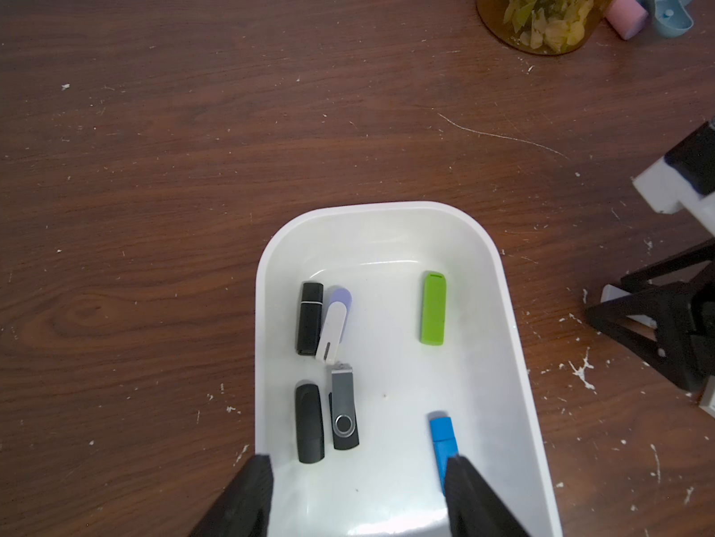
the white storage box @ (385, 241) from fingertips, gripper axes	1 in to the right, 0 in up, 7 in forward
